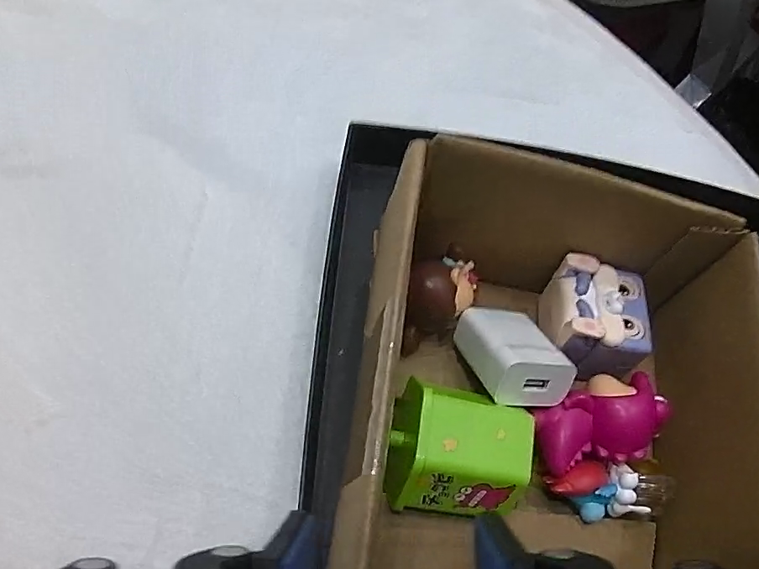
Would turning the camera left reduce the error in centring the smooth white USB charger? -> No.
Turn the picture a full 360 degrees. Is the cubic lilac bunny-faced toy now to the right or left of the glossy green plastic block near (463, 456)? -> Right.
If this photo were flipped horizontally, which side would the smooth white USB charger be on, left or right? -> Left.
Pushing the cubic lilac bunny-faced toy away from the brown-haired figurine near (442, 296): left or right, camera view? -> Right.
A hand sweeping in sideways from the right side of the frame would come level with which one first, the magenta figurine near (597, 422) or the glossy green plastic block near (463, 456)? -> The magenta figurine.
